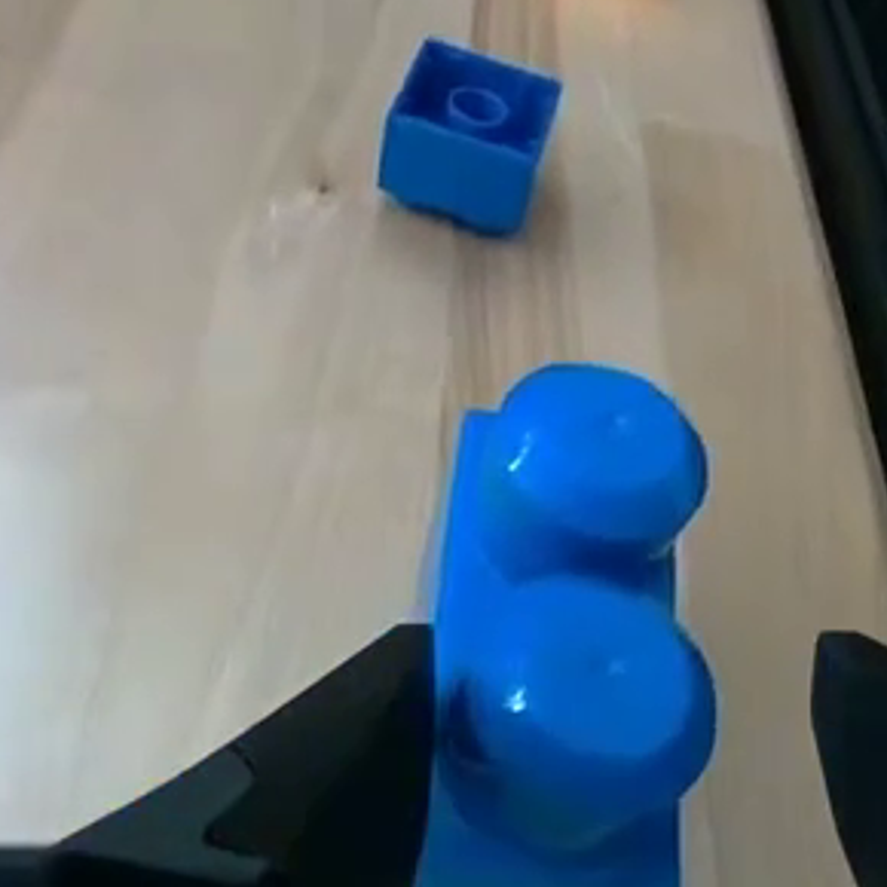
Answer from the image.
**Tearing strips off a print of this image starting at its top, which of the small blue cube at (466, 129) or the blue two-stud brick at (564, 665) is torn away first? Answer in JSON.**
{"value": "the small blue cube"}

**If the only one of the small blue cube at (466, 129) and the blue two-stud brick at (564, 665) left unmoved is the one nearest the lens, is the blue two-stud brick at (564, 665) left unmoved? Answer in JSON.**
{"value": "yes"}

